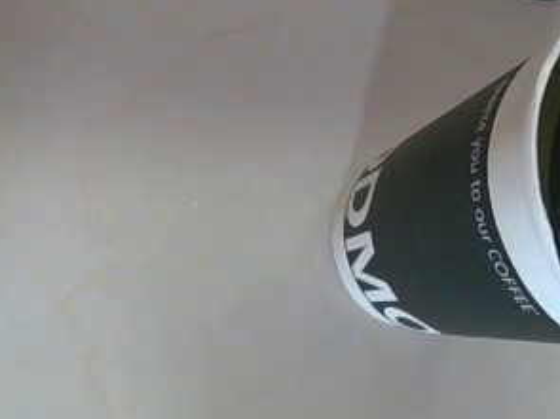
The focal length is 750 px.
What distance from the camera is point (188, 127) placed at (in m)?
0.243

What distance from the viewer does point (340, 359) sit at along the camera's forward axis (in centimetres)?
25.1

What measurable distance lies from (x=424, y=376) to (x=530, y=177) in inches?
5.00

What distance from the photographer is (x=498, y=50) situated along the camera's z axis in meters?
0.310

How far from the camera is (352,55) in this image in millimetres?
277

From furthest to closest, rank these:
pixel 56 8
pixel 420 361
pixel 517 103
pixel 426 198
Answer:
pixel 420 361
pixel 56 8
pixel 426 198
pixel 517 103

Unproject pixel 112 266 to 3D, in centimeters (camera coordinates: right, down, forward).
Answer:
(-5.0, 1.7, 22.3)

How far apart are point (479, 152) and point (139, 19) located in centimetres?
12.1

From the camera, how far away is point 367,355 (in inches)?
10.08

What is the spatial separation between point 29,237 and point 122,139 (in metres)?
0.042

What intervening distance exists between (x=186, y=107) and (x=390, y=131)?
0.256 ft

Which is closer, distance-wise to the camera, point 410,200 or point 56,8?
point 410,200

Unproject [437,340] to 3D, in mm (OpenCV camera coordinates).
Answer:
(58, 48, 270)

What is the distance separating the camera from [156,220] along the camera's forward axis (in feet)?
0.761

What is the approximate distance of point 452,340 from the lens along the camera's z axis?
10.76 inches

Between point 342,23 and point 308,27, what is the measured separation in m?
0.015

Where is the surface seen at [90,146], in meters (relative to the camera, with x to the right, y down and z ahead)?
(-0.057, -0.018, 0.228)

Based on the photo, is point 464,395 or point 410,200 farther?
point 464,395

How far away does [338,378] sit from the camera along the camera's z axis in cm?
24.9

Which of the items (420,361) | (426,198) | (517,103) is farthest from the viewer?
(420,361)

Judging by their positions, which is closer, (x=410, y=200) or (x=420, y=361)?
(x=410, y=200)

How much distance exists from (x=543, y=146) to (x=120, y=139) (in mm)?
127

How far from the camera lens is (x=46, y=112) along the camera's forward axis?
0.224m
